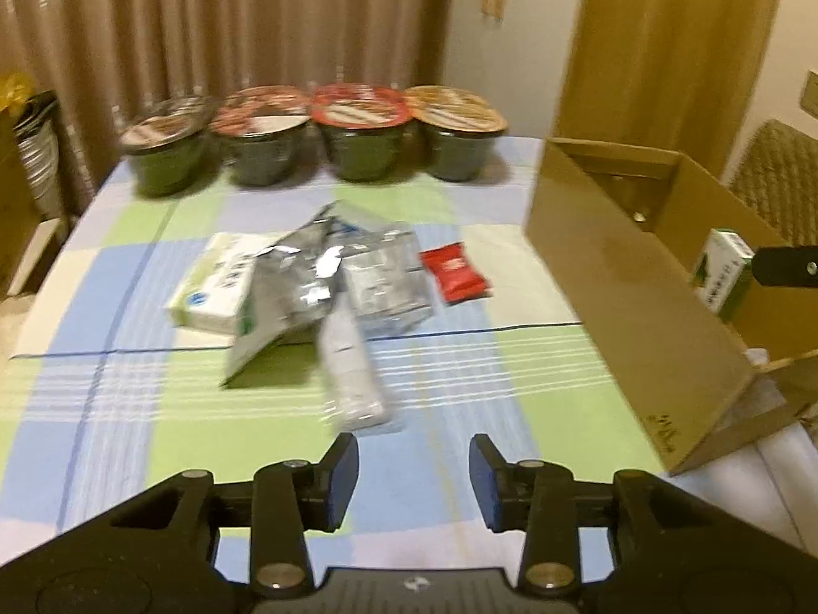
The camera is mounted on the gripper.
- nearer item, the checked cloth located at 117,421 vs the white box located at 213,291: the checked cloth
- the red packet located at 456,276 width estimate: 39mm
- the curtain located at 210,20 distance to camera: 1056mm
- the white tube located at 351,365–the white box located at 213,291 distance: 150mm
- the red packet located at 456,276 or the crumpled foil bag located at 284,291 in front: the crumpled foil bag
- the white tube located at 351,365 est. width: 40mm
